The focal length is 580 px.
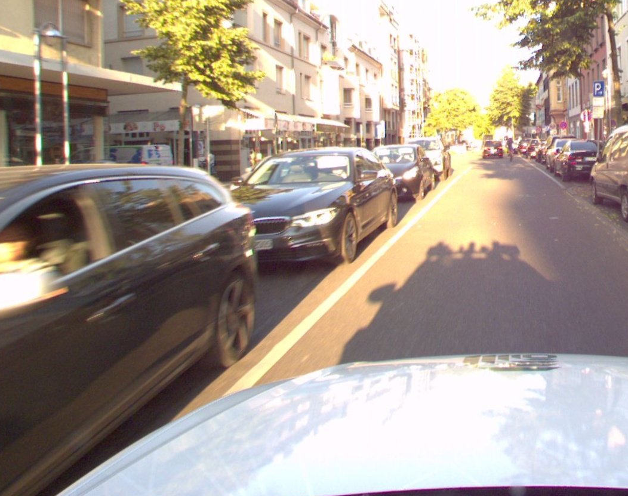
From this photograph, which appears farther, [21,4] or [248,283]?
[21,4]

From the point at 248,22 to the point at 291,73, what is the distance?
234 inches

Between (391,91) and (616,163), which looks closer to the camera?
(616,163)

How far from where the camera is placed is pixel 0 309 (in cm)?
255

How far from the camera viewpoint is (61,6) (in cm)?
2001

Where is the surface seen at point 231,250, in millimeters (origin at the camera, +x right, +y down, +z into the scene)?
(-518, -3, 4524)

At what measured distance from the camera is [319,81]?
43140 millimetres

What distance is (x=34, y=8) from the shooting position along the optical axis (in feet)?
62.8

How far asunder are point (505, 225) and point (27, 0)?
51.2ft

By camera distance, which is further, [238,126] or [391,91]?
[391,91]

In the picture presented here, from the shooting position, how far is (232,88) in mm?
19637

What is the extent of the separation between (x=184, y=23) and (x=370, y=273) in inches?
479

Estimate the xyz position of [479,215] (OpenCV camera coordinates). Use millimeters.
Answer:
(3236, -545, 11275)

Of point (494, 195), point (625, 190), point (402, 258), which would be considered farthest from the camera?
point (494, 195)

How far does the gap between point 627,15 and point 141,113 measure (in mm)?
25517

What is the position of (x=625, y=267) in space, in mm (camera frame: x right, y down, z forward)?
(3596, 326, 6274)

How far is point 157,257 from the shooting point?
362 centimetres

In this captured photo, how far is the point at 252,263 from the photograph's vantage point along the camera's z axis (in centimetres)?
473

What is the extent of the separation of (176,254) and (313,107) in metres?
39.3

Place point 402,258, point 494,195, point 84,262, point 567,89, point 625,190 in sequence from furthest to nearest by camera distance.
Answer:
1. point 567,89
2. point 494,195
3. point 625,190
4. point 402,258
5. point 84,262

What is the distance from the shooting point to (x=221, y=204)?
4.94 meters

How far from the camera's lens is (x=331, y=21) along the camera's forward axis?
4791cm

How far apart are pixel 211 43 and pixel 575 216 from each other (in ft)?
40.0
